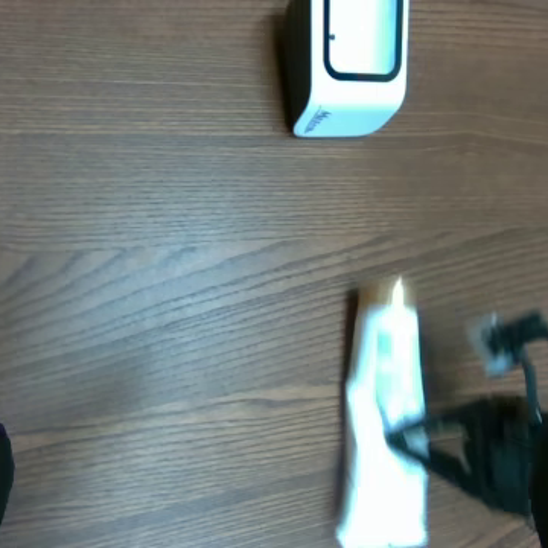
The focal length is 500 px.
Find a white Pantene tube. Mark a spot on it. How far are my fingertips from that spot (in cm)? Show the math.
Where the fingertips would meet: pixel (258, 450), depth ~ 9.5 cm
White Pantene tube: pixel (384, 504), depth ~ 40.0 cm
Ahead = object depth - fingertip depth = 40.0 - 9.5 = 30.5 cm
Right of the fingertips ~ 9.9 cm
Down from the fingertips ~ 15.2 cm
Total distance = sqrt(ahead**2 + right**2 + down**2) = sqrt(30.5**2 + 9.9**2 + 15.2**2) = 35.5 cm
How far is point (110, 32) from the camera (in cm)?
38.5
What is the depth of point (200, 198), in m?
0.40
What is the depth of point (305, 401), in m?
0.41
